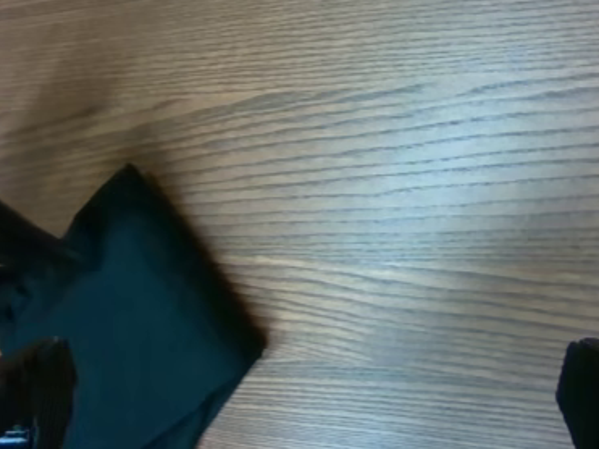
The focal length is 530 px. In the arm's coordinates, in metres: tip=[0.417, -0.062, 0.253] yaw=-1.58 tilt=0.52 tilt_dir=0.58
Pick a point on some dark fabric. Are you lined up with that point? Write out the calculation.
Dark fabric: pixel (150, 320)
Spot straight below the gripper: (440, 226)
Offset right in the image ≈ -0.198 m
Offset up in the image ≈ -0.073 m
Image right, in the arm's axes = (cos(yaw), sin(yaw)) = (cos(-1.58), sin(-1.58)) = (-0.009, -1.000)
Image up, in the arm's axes = (-sin(yaw), cos(yaw)) = (1.000, -0.009)
Move = offset right · image right + offset up · image up = -0.198 · (-0.009, -1.000) + (-0.073) · (1.000, -0.009) = (-0.071, 0.199) m
New position = tip + move = (0.417, -0.062) + (-0.071, 0.199) = (0.346, 0.137) m
Length of the move = √((-0.071)² + 0.199²) = 0.211 m
Lined up (within 0.02 m)? 0.211 ≥ 0.02, so no
